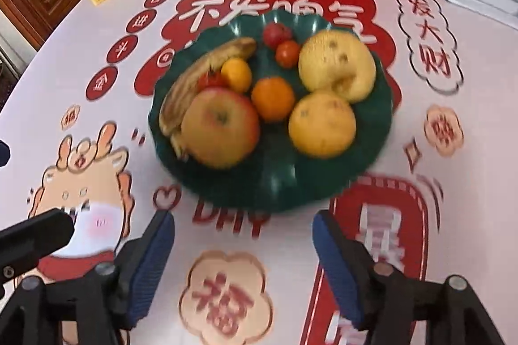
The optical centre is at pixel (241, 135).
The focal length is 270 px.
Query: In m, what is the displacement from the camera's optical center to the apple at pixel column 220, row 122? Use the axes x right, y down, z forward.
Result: (-0.017, -0.015, 0.210)
